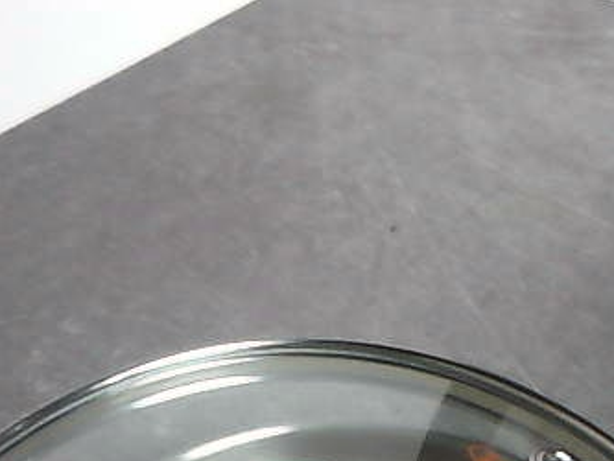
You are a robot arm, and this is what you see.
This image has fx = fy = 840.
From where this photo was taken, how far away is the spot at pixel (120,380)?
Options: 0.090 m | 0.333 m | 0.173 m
0.173 m
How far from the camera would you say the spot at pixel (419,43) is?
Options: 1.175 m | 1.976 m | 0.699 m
0.699 m
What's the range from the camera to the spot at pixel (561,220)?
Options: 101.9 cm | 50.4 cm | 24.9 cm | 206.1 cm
50.4 cm
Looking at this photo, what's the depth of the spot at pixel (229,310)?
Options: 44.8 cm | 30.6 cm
44.8 cm
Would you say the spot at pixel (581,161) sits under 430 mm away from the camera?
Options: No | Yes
No
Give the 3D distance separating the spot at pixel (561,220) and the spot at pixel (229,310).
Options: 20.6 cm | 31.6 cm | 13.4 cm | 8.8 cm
20.6 cm
